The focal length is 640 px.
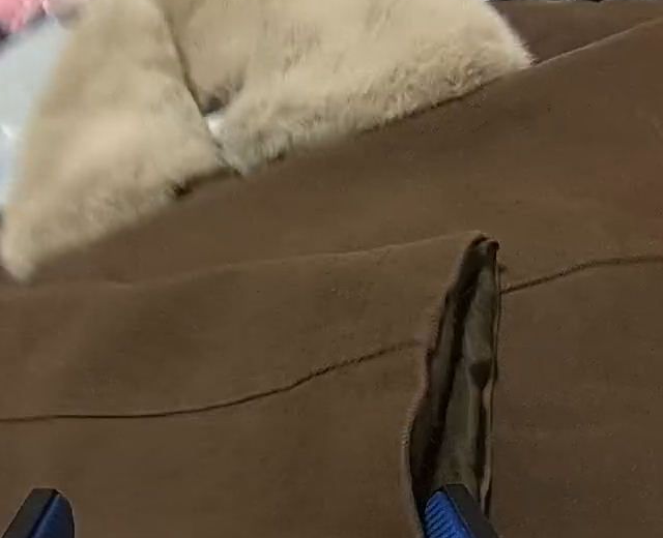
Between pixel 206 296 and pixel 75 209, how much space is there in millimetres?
117

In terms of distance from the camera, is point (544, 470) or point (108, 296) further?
point (108, 296)

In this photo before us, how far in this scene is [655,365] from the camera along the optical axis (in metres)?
0.14

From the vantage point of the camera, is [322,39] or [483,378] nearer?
[483,378]

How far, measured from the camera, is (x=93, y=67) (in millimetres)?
315

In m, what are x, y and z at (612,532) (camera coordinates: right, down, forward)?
(0.063, 0.055, 0.121)

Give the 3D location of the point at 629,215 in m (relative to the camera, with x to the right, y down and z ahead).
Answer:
(0.086, -0.016, 0.170)

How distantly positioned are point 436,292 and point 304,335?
37mm

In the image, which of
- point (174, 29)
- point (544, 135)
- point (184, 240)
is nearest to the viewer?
point (544, 135)

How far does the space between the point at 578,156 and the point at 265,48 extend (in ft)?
0.49

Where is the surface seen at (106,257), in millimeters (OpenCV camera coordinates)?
(-93, -6, 255)

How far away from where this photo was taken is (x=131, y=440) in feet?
0.57

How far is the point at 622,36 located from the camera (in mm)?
209

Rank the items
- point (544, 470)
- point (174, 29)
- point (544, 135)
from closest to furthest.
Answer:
point (544, 470), point (544, 135), point (174, 29)

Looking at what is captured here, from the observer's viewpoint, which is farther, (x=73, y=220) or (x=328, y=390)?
(x=73, y=220)

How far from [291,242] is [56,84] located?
0.19m

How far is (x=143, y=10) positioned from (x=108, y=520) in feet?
0.91

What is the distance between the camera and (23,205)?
0.934 ft

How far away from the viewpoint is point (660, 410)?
0.438 feet

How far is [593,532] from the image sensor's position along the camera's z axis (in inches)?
4.83

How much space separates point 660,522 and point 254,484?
9.8 centimetres

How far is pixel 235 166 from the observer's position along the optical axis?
255 mm

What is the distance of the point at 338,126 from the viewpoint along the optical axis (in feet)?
0.77
